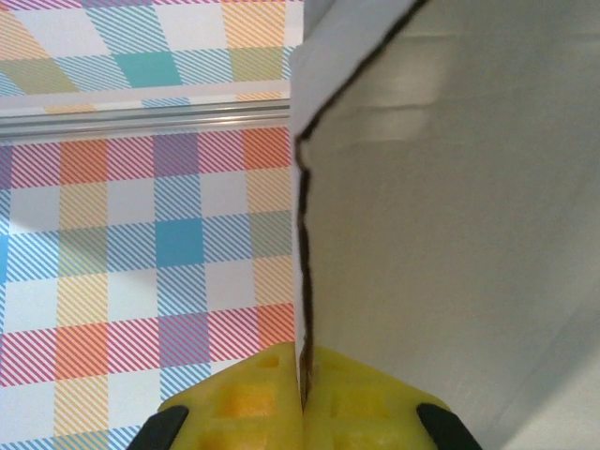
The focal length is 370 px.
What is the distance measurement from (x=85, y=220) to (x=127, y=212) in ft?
0.250

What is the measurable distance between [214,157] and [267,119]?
0.132 m

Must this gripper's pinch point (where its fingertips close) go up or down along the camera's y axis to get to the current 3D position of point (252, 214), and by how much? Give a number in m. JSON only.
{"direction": "up", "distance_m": 0.058}

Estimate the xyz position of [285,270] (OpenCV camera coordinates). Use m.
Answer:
(-0.019, 0.082, 0.686)

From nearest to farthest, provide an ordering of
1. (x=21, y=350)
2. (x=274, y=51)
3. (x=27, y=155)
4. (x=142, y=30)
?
(x=142, y=30) → (x=274, y=51) → (x=21, y=350) → (x=27, y=155)

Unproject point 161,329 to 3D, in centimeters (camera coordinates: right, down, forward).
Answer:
(-23.7, 18.3, 64.9)

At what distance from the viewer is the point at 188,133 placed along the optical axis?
2.397 ft

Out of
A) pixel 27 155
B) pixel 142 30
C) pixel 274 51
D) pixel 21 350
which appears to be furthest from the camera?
pixel 27 155

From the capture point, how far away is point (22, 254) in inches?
26.01

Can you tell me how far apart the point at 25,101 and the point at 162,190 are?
0.276 metres

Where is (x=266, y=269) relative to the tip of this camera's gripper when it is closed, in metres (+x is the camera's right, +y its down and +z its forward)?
(-0.055, 0.045, 0.591)

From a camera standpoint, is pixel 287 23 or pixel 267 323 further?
pixel 267 323

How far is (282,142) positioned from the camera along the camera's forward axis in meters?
0.740

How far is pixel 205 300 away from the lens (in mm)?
665

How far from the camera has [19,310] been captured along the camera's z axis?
0.640 m

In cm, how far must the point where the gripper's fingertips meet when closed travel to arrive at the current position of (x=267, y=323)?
58.9

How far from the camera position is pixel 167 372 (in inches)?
24.95

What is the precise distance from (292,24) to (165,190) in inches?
14.70

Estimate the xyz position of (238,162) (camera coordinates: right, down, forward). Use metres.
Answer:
(-0.112, -0.125, 0.726)

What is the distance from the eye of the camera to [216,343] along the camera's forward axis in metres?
0.650

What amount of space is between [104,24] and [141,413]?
0.605 meters

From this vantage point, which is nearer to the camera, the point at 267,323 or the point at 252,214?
the point at 267,323

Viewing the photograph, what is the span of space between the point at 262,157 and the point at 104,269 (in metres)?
0.359

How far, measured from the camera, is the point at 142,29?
1.691 feet

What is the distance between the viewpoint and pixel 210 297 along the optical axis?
2.186ft
